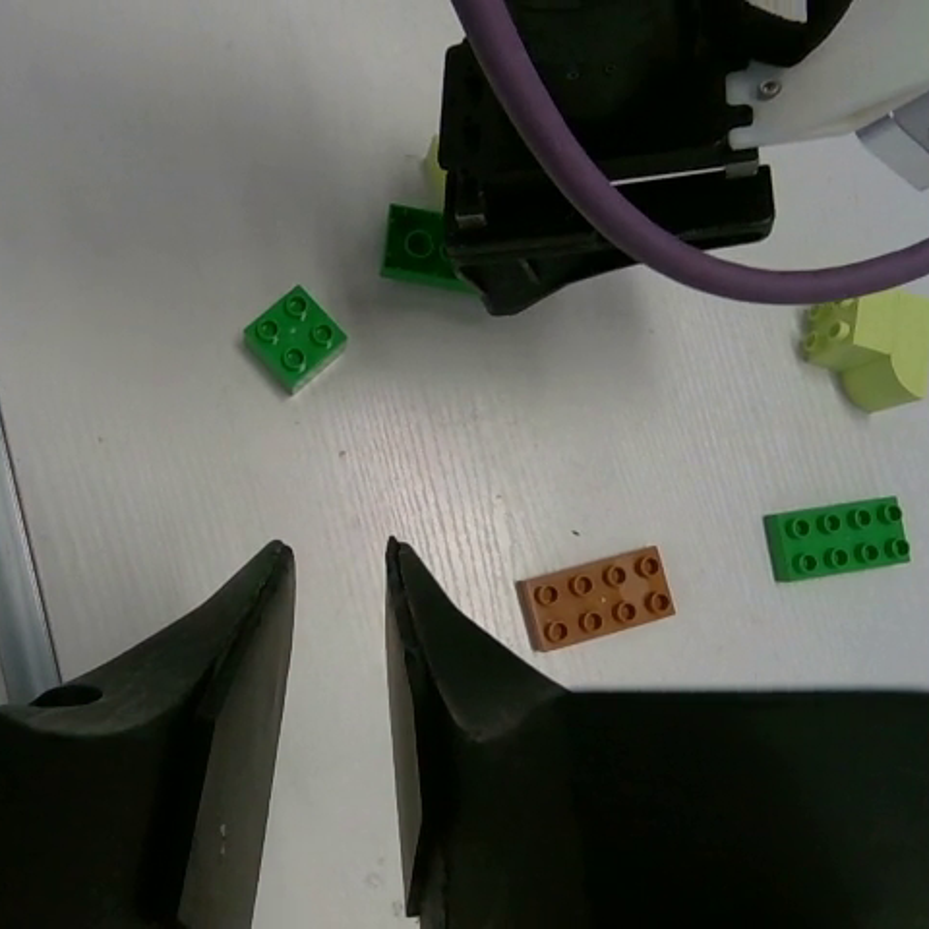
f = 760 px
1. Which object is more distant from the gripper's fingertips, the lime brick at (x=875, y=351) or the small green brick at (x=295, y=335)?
the lime brick
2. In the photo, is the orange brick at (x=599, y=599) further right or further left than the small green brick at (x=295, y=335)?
right
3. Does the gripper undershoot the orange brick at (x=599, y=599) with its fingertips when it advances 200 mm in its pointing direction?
no
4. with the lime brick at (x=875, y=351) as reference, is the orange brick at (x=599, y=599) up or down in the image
down
